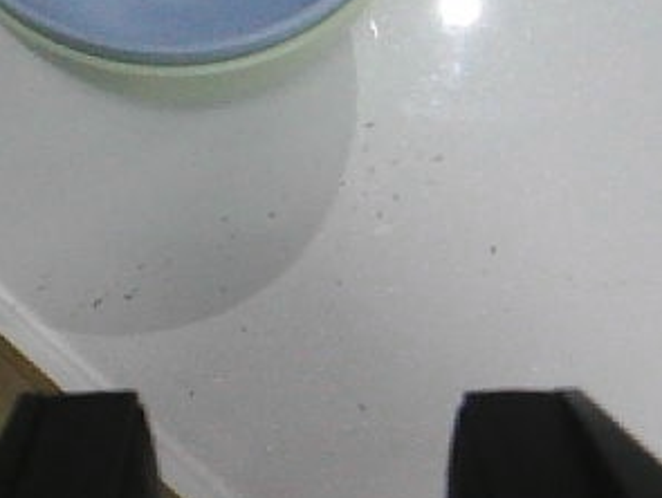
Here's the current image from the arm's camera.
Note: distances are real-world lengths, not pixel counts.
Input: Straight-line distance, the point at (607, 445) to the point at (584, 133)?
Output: 0.255 m
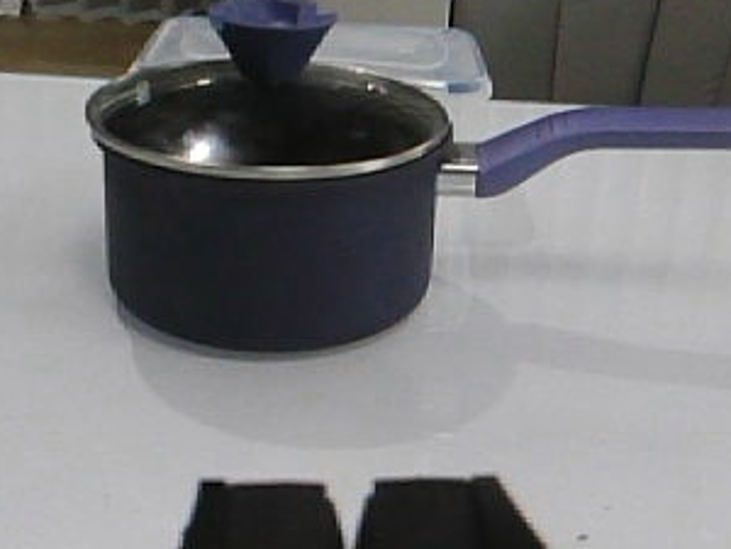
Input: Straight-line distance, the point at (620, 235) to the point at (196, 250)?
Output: 0.283 m
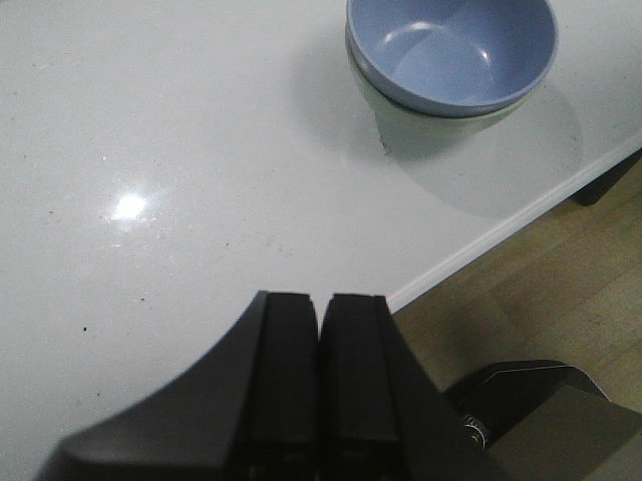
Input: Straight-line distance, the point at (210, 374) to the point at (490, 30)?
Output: 0.349 m
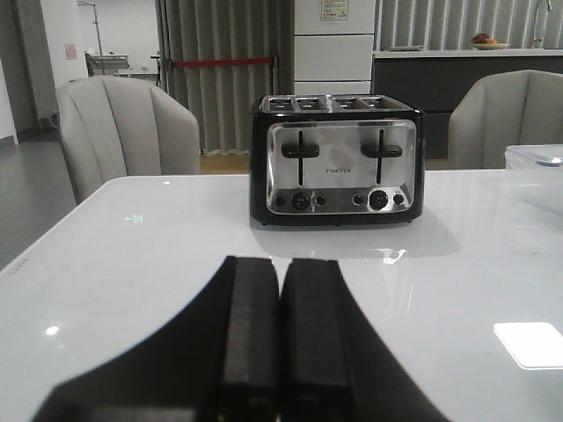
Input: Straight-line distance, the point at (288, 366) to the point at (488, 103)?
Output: 1.805 m
